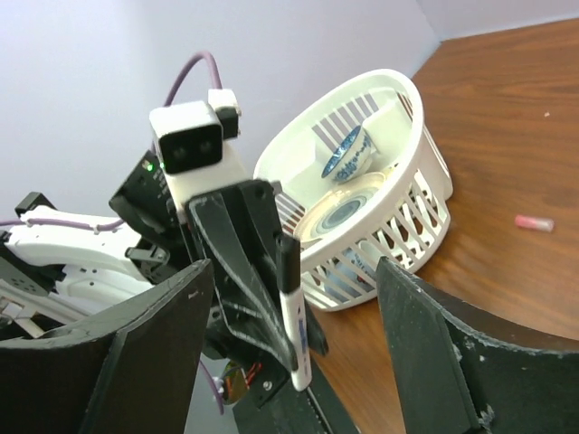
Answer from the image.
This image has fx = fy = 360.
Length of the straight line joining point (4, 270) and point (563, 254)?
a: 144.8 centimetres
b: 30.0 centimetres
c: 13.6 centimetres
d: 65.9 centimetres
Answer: d: 65.9 centimetres
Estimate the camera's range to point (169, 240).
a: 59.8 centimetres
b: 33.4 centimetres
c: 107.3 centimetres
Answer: b: 33.4 centimetres
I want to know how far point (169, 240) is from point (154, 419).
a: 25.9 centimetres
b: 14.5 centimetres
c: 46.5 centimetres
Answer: a: 25.9 centimetres
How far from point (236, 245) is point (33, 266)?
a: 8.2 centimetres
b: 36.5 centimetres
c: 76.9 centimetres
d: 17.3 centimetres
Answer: b: 36.5 centimetres
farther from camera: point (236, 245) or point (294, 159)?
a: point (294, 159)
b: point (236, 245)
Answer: a: point (294, 159)
